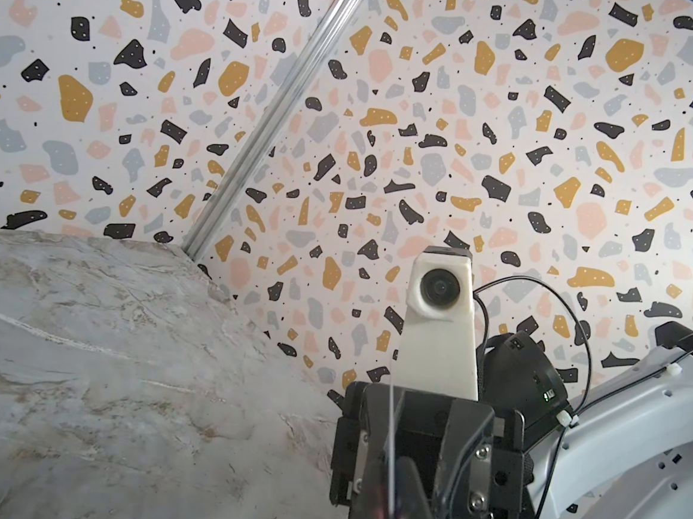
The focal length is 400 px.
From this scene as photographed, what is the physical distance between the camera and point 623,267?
660mm

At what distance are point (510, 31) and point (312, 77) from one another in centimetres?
39.7

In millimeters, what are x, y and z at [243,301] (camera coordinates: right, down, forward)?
(-214, 84, 888)

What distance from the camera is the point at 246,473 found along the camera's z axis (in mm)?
483

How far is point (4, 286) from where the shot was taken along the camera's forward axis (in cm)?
49.9

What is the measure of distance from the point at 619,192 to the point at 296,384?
0.647 meters

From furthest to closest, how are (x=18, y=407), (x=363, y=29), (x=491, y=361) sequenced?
(x=363, y=29) > (x=18, y=407) > (x=491, y=361)

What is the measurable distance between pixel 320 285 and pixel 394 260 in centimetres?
15.9

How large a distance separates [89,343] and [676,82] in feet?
3.163

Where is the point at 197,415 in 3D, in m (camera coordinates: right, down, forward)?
(-0.176, 0.177, 0.511)

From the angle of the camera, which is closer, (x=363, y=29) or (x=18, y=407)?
(x=18, y=407)

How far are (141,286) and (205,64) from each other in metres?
0.343

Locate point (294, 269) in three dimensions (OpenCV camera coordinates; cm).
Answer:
(-10.3, 2.1, 85.4)

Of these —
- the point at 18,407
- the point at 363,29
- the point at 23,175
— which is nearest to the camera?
the point at 18,407

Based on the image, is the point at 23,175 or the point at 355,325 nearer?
the point at 23,175

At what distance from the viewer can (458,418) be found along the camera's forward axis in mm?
185

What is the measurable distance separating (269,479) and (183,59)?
571 millimetres

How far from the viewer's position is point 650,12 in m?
0.671

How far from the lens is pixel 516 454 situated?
21.4cm

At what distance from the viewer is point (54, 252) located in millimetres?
601

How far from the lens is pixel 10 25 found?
47.7 cm

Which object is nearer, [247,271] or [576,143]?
[576,143]

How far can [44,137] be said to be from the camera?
0.571 m
